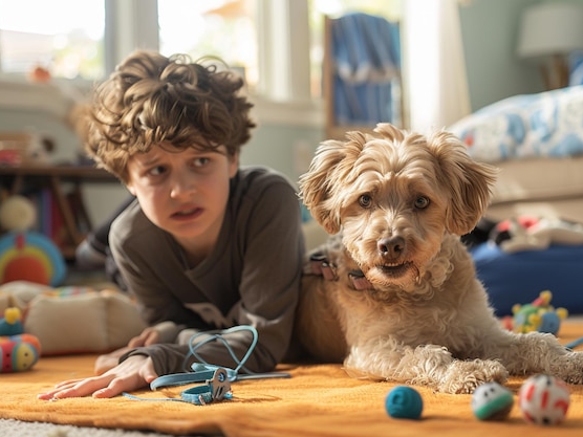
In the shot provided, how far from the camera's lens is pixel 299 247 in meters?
2.34

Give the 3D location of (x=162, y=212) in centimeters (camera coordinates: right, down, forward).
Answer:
(-35, -2, 217)

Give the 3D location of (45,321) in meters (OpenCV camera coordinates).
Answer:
(-0.82, 0.34, 2.65)

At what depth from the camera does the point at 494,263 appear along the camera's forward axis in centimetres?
335

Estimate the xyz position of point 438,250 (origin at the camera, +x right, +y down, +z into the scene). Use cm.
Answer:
(33, 7, 180)

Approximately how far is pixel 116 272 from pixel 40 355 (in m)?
0.58

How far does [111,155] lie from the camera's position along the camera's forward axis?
2250mm

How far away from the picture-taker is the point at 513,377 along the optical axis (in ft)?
5.86

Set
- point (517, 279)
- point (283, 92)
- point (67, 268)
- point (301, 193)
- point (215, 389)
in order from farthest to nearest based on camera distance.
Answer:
point (283, 92)
point (67, 268)
point (517, 279)
point (301, 193)
point (215, 389)

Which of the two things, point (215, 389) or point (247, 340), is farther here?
point (247, 340)

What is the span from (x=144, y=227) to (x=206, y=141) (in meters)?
0.37

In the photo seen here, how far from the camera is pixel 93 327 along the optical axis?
271 centimetres

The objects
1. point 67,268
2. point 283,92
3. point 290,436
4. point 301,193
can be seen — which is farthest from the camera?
point 283,92

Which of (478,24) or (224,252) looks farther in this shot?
(478,24)

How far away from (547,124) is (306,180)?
118 inches

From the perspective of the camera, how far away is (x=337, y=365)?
7.13 ft

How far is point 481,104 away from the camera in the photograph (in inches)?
290

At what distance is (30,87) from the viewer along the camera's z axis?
15.5 ft

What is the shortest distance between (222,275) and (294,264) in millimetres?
232

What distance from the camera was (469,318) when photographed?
6.12 feet

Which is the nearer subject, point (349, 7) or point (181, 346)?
point (181, 346)

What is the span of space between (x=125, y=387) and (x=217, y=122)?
2.54 feet

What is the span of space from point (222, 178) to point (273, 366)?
0.54m
